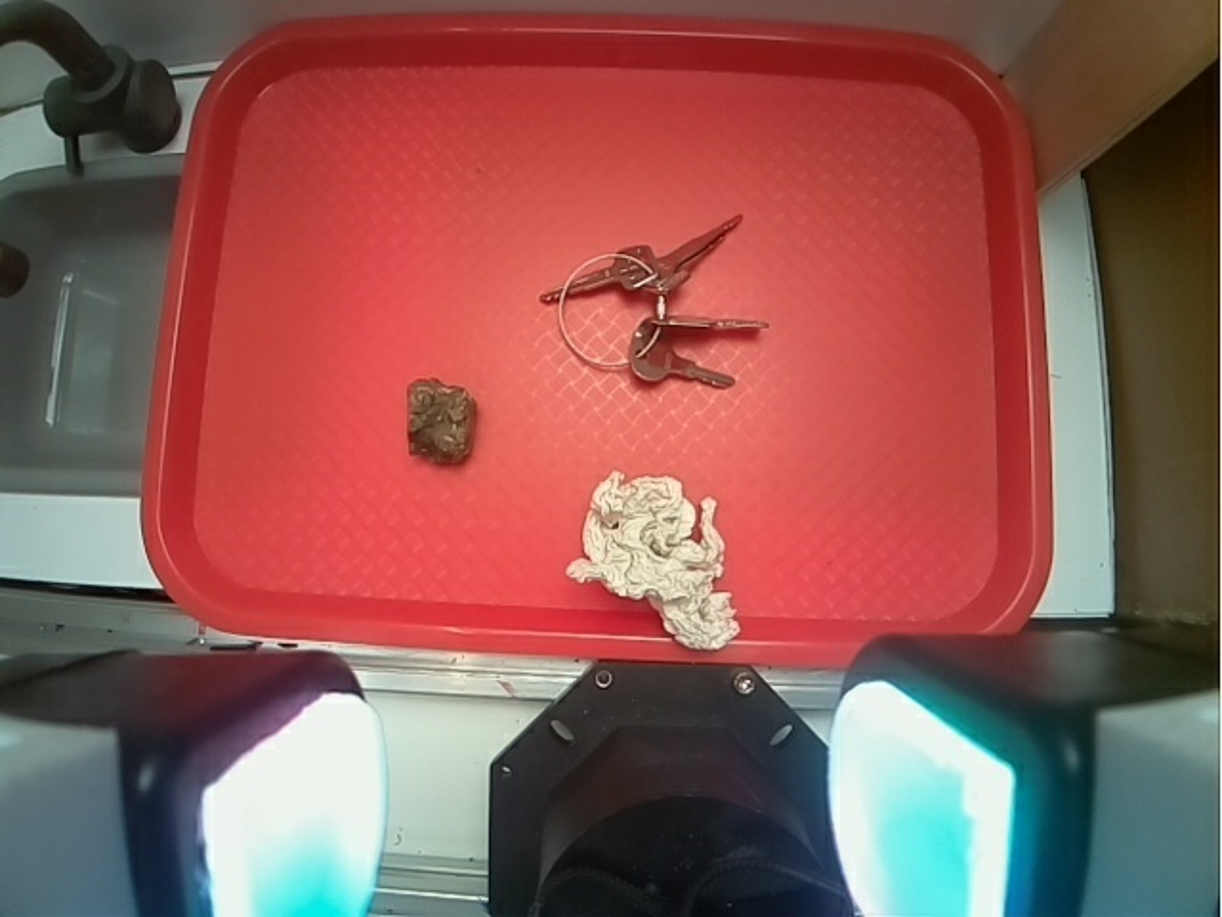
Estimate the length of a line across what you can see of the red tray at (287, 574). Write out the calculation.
Actual span ~ 41.8 cm
Opposite edges: (162, 319), (1041, 356)
Span in the image = sqrt((1041 - 162)**2 + (356 - 319)**2) = 880 px
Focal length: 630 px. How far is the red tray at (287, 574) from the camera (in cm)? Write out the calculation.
Depth = focal length * actual span / span in the image = 630 * 41.8 / 880 = 29.9 cm
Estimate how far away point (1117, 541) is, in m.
0.29
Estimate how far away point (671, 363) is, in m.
0.29
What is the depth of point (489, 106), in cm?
31.1
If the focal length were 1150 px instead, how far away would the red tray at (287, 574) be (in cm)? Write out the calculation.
Depth = focal length * actual span / span in the image = 1150 * 41.8 / 880 = 54.6 cm
